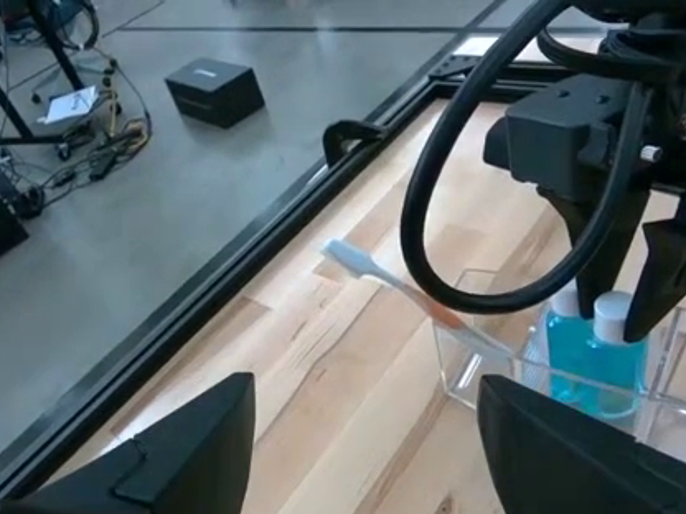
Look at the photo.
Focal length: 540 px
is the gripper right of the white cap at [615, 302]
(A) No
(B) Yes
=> (A)
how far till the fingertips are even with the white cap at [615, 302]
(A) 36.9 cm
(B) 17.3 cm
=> (B)
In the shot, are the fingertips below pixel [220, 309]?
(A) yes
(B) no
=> (A)
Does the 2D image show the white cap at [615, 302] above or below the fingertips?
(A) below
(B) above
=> (B)
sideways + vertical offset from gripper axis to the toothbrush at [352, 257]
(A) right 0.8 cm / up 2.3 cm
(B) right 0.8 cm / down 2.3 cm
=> (B)
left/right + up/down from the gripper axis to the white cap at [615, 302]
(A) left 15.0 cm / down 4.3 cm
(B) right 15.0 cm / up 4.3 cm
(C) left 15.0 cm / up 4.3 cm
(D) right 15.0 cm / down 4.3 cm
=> (D)
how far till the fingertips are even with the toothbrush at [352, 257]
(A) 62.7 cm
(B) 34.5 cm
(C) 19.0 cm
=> (C)
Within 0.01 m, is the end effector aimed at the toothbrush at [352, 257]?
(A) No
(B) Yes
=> (A)
